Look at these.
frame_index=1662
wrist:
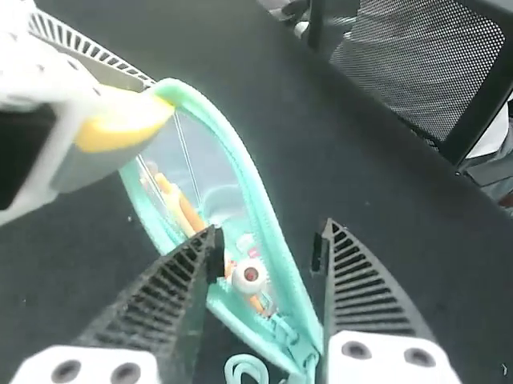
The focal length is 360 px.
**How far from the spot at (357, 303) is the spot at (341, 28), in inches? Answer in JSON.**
{"result_in": 32.8}

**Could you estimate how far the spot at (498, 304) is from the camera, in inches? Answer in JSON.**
{"result_in": 13.9}

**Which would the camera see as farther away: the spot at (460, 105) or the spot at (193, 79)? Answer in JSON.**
{"result": "spot at (460, 105)"}

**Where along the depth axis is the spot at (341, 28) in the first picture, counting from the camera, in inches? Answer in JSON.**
{"result_in": 32.0}

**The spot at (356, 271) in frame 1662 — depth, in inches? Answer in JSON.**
{"result_in": 4.1}

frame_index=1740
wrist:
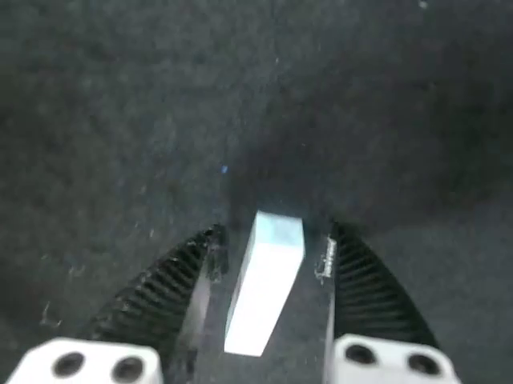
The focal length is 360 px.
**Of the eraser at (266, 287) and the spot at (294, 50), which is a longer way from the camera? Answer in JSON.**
{"result": "eraser at (266, 287)"}

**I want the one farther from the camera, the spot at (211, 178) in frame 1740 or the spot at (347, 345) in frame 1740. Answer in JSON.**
{"result": "spot at (211, 178) in frame 1740"}

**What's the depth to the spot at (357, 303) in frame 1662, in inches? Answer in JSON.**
{"result_in": 3.6}

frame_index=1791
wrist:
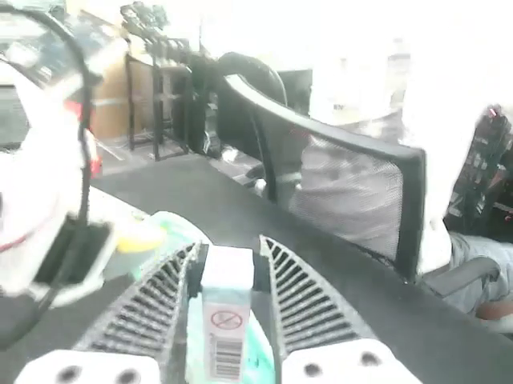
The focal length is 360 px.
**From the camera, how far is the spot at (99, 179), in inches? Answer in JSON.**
{"result_in": 26.8}

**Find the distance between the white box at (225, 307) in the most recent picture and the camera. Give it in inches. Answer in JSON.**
{"result_in": 5.0}

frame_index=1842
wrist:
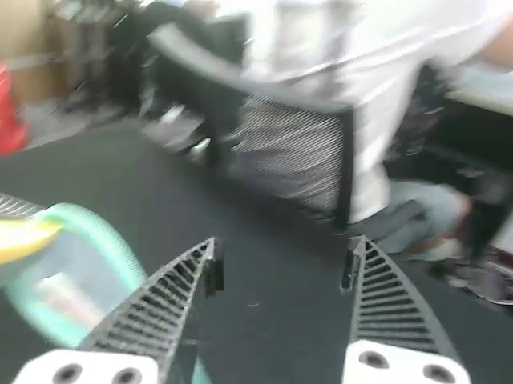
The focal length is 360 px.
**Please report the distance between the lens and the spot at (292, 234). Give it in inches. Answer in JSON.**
{"result_in": 19.5}

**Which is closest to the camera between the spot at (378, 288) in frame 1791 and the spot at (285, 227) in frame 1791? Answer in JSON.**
{"result": "spot at (378, 288) in frame 1791"}

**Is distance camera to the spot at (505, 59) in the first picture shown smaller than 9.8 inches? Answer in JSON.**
{"result": false}

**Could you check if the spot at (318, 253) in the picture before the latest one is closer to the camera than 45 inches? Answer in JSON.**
{"result": true}

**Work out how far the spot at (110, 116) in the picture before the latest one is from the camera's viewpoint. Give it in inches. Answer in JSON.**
{"result_in": 98.5}

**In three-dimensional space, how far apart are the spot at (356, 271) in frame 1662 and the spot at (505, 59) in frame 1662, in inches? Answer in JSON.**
{"result_in": 19.1}

